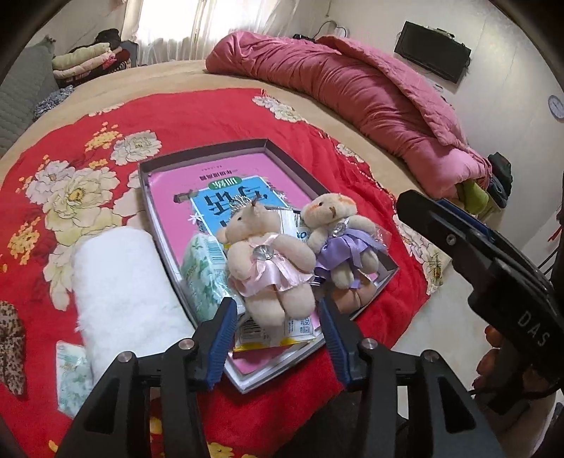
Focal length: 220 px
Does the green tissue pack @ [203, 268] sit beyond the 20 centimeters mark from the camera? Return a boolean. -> false
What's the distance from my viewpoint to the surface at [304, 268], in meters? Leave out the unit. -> 0.156
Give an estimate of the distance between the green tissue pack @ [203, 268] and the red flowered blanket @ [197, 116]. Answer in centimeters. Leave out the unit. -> 44.1
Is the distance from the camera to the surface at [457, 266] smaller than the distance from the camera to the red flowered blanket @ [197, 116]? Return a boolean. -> true
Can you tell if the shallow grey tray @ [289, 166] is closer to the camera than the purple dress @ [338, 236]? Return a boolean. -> false
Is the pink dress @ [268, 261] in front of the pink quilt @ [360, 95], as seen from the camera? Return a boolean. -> true
